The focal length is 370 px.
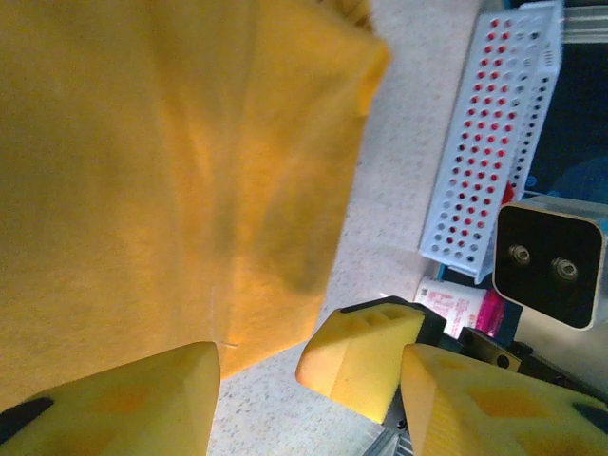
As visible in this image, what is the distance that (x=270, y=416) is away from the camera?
298 mm

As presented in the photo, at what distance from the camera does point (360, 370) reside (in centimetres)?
16.2

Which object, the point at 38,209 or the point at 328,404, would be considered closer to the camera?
the point at 38,209

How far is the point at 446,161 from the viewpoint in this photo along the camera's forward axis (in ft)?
1.552

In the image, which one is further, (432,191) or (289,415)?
(432,191)

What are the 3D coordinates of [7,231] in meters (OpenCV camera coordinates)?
(-0.096, 0.001, 0.118)

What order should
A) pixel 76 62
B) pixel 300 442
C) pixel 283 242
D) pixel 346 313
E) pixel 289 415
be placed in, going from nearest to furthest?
pixel 76 62
pixel 346 313
pixel 283 242
pixel 289 415
pixel 300 442

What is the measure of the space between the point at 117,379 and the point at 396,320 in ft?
0.414

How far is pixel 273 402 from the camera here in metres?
0.294

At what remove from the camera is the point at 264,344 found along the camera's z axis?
0.248 m

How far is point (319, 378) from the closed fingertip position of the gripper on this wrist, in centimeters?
6.8

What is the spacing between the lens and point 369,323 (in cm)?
17.2

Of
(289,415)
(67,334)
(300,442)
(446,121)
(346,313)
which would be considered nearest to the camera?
(67,334)

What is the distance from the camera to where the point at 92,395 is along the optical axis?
66 mm

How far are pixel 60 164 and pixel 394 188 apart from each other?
0.309 meters

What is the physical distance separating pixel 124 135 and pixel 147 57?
3.1cm

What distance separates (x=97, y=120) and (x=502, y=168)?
0.431 m

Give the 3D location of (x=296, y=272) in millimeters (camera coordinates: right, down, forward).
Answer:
(-5, 30, 251)

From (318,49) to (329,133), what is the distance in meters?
0.048

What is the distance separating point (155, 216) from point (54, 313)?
2.06 inches

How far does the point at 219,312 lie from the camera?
0.687 feet

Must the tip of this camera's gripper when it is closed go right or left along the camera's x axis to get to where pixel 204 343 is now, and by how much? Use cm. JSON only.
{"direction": "left", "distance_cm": 2.5}

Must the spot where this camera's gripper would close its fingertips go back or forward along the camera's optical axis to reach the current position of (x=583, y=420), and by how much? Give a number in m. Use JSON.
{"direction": "back", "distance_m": 0.035}

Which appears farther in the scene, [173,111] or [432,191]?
[432,191]

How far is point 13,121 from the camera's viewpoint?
112 millimetres

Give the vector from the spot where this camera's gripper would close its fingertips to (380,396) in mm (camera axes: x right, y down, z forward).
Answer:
(34, 45, 78)

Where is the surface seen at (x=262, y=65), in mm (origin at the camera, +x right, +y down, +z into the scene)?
(-21, -82, 185)
